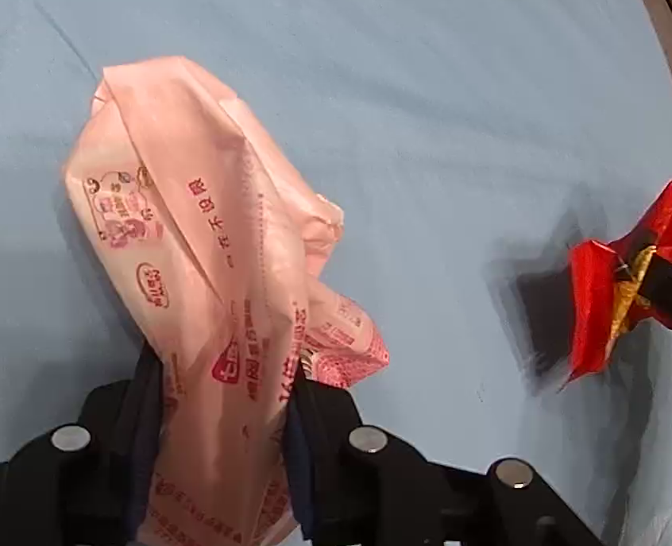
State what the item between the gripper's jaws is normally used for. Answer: Packaging a product
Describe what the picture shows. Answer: A crumpled pink plastic wrapper with printed Chinese text sits between black gripper jaws over a light blue surface, with a shiny red and gold wrapper at the right edge.
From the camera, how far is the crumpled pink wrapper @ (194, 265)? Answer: Roughly 0.107m.
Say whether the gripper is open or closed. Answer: The gripper's jaws are partly open, with the wrapper between them.
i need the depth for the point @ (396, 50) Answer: Roughly 0.196m.
